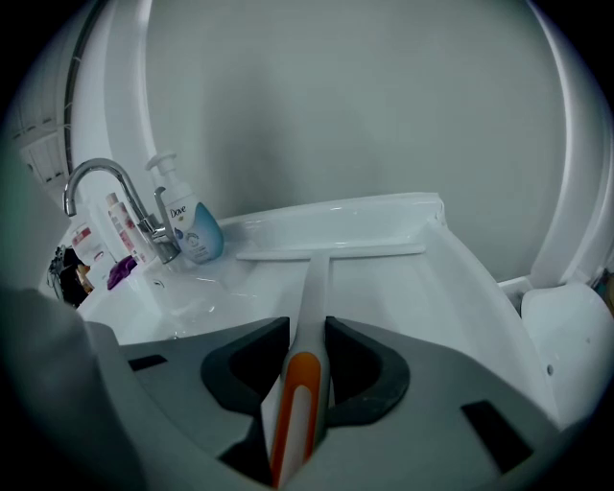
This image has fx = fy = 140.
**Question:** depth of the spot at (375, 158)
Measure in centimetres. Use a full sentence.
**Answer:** The image puts the spot at (375, 158) at a depth of 24.9 cm.

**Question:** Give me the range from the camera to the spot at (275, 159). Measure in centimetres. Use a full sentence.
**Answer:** The z-distance from the camera to the spot at (275, 159) is 28.8 cm.

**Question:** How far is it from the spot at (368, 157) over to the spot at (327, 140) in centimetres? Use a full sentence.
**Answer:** As the crow flies, the spot at (368, 157) to the spot at (327, 140) is 8.9 cm.

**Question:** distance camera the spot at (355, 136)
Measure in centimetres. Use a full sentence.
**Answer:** In this image, the depth of the spot at (355, 136) is roughly 23.3 cm.

